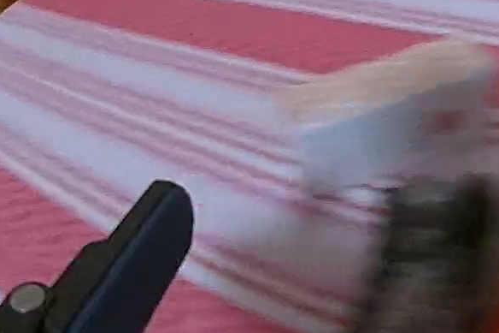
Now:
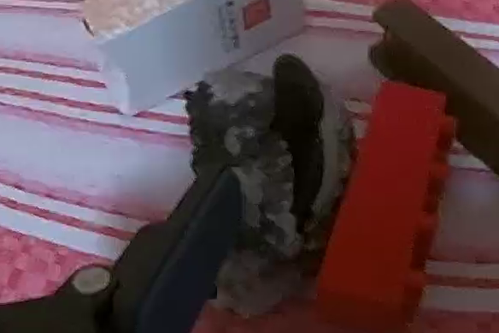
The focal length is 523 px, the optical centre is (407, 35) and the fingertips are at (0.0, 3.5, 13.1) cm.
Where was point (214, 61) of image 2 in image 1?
[401, 158]
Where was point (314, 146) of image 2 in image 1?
[486, 253]
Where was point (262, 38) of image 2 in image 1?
[447, 142]
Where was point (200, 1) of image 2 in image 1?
[396, 107]
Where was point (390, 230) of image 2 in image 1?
out of view
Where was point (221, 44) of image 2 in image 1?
[410, 144]
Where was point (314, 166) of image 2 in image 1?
[482, 270]
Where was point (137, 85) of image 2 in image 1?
[330, 172]
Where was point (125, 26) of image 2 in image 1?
[325, 120]
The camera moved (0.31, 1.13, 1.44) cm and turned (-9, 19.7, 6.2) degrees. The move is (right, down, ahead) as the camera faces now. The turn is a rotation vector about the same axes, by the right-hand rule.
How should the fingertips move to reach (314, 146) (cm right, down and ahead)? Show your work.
In image 1: (486, 253)
Lens distortion: too large to triangulate
Estimated depth ~ 12.1 cm
Right of the camera = (x - centre x) * depth / focal length = (314 - 407) * 12.1 / 523 = -2.2 cm
Down from the camera = (y - centre y) * depth / focal length = (146 - 35) * 12.1 / 523 = 2.6 cm
Offset = (right, down, depth) - fingertips = (-2.2, 2.6, 12.1) - (0.0, 3.5, 13.1) = (-2.2, -0.9, -1.0) cm
Would the fingertips close on that exact spot? maybe
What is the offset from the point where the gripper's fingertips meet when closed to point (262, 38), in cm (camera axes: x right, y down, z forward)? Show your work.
In image 1: (447, 142)
Lens distortion: too large to triangulate
Estimated depth ~ 18.6 cm
Right of the camera = (x - centre x) * depth / focal length = (262 - 407) * 18.6 / 523 = -5.2 cm
Down from the camera = (y - centre y) * depth / focal length = (38 - 35) * 18.6 / 523 = 0.1 cm
Offset = (right, down, depth) - fingertips = (-5.2, 0.1, 18.6) - (0.0, 3.5, 13.1) = (-5.2, -3.4, 5.5) cm
Would the fingertips close on that exact spot? no
